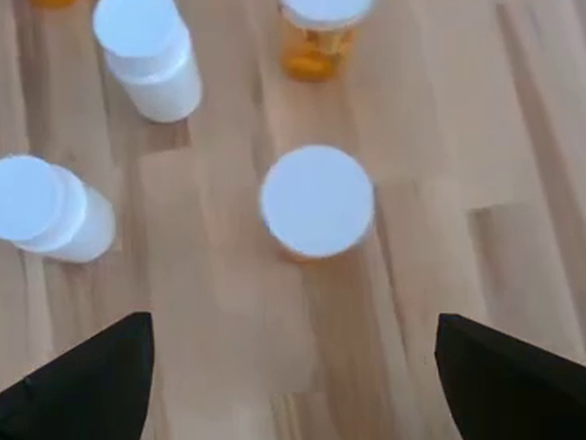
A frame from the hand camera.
Question: Which is the closer one to the gripper tips, the white bottle near (142, 34) or the white cap near (317, 203)?
Answer: the white cap

